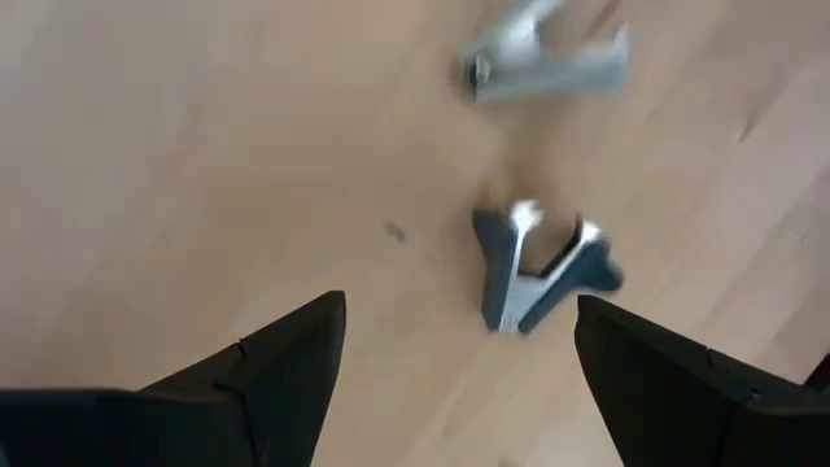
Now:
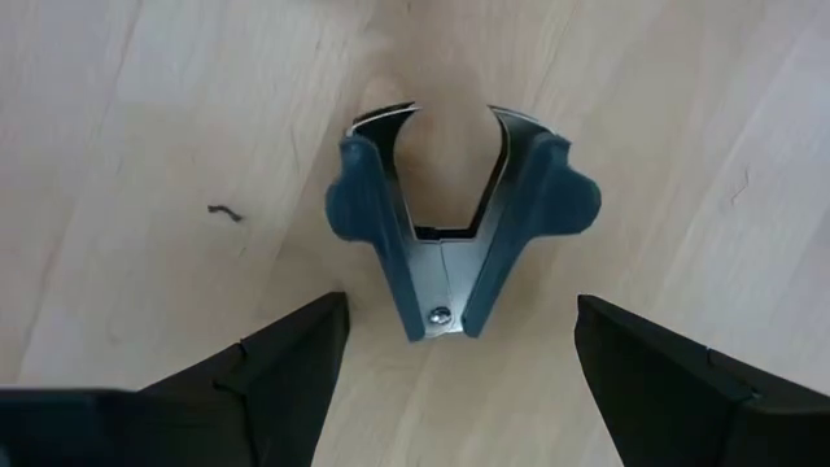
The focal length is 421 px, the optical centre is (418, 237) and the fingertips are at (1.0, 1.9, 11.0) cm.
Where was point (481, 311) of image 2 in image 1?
[532, 322]
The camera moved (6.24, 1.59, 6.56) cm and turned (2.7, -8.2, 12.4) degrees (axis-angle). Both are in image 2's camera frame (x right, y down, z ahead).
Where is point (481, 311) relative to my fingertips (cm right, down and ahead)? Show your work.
In image 1: (532, 322)
Lens distortion: small
Corrected for the turn = (532, 322) rotated by (-2.7, 8.2, -12.4) degrees = (620, 313)
Disparity in x = 620 - 481 = 139 px
Pixels from centre = 620 - 418 = 202 px
Depth = (focal length · move right - pixels from centre · move ahead) / disparity = (421 · 6.24 - 202 · 6.56) / 139 = (2627.04 - 1325.12) / 139 = 1301.92 / 139 = 9.4 cm
Right of the camera = (x - centre x) · depth / focal length = (481 - 418) · 9.4 / 421 = 1.4 cm
Down from the camera = (y - centre y) · depth / focal length = (311 - 237) · 9.4 / 421 = 1.7 cm
From the fingertips = (right, down, depth) - fingertips = (1.4, 1.7, 9.4) - (1.0, 1.9, 11.0) = (0.4, -0.2, -1.6) cm
Between the fingers? yes
